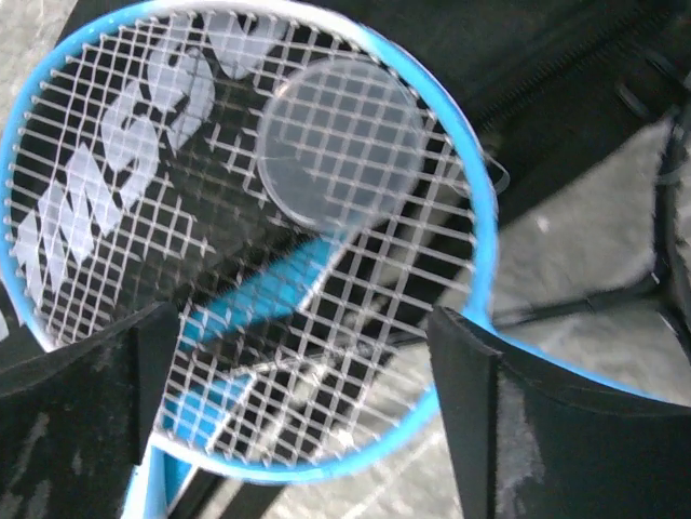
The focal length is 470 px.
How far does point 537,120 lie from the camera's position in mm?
173

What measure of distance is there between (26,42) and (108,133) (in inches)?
4.62

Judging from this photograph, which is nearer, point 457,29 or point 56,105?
point 457,29

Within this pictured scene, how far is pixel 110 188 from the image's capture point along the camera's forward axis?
23.0cm

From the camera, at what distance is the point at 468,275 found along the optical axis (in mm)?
200

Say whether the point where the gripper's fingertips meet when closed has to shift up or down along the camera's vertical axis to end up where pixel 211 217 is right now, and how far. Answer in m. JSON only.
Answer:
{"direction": "up", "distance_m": 0.036}

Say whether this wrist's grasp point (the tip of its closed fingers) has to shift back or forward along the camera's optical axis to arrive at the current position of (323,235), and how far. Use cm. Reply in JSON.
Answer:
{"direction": "forward", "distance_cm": 4.6}

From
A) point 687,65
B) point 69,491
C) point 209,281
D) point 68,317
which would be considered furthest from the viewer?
point 68,317

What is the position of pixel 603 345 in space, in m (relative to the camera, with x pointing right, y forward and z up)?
(0.099, 0.186, -0.033)

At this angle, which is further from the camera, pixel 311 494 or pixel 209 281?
pixel 311 494

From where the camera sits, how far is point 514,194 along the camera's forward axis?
7.17 inches

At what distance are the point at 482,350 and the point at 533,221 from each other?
106 millimetres

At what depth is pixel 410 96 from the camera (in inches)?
6.90

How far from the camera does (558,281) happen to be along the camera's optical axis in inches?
7.46

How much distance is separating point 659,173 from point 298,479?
0.177 meters

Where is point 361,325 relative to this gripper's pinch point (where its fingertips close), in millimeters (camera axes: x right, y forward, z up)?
(21, 61, -12)

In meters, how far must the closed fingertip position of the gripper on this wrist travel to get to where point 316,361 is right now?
0.078

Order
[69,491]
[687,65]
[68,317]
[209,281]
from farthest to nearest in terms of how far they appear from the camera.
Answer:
[68,317]
[209,281]
[687,65]
[69,491]

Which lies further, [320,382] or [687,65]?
[320,382]

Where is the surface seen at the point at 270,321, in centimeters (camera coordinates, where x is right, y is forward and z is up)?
(-3.4, 21.1, -2.8)

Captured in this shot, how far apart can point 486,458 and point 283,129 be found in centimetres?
14.2

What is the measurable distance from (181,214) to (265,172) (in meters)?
0.045

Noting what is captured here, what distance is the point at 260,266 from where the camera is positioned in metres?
0.203

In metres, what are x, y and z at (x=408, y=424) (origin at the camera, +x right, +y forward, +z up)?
(0.024, 0.179, -0.062)

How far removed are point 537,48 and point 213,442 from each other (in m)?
0.226

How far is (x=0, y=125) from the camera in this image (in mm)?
291

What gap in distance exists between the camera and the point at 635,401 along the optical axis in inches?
2.67
